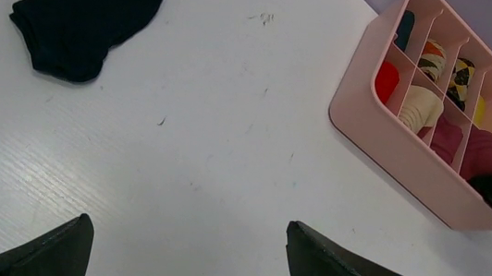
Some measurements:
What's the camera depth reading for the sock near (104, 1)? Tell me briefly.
37.0 cm, roughly.

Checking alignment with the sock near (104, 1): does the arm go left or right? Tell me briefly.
That's left.

